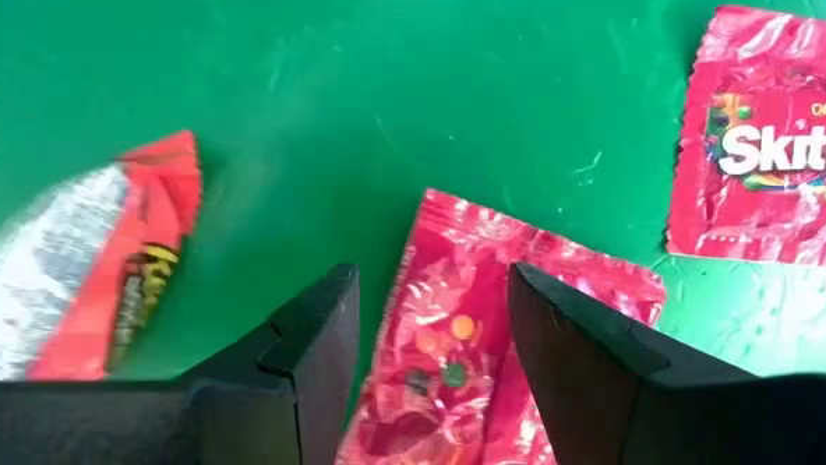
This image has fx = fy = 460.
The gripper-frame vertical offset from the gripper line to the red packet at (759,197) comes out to 1.1cm up.
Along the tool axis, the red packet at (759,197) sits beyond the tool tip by 3.4cm.
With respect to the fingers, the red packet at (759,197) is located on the right.
